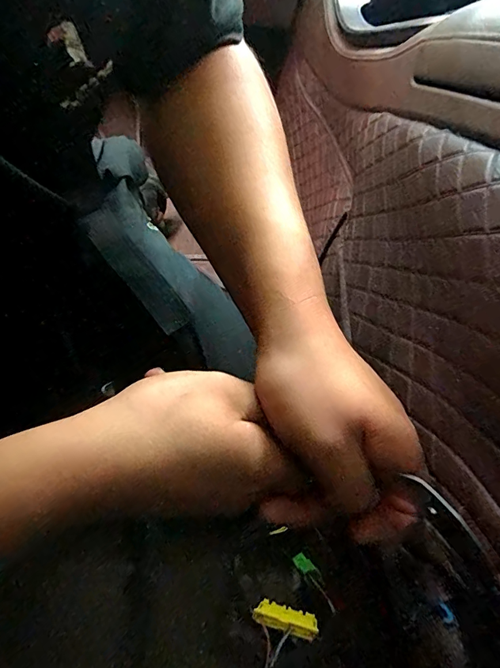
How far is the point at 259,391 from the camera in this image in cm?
21.7

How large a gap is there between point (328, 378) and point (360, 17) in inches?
22.73

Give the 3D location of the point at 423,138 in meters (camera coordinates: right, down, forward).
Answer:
(0.124, -0.140, 0.296)

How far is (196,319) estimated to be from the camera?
1.240 ft

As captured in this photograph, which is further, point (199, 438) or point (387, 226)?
point (387, 226)

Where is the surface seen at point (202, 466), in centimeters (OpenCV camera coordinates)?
(-2.1, 5.9, 18.5)

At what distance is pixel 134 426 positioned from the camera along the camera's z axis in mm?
187

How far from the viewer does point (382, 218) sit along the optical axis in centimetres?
36.6

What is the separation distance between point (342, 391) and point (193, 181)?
179 millimetres

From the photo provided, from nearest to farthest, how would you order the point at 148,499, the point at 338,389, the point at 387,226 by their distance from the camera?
the point at 148,499 < the point at 338,389 < the point at 387,226

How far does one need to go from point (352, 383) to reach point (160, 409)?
0.093 metres

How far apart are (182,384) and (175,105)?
0.195 metres

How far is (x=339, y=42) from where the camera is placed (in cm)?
55.4

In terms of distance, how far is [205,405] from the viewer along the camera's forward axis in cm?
19.9

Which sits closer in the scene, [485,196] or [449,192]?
[485,196]

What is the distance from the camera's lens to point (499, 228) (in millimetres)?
188

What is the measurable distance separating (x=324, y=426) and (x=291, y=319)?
5.6 cm

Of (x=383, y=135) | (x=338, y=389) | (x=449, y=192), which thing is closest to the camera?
(x=338, y=389)

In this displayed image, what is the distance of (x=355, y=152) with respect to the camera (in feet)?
1.538

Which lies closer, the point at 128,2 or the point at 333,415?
the point at 333,415

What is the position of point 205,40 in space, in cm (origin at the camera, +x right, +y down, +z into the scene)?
(-2.8, -18.4, 26.0)

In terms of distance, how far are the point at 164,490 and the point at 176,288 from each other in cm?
23.9

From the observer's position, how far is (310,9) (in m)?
0.652
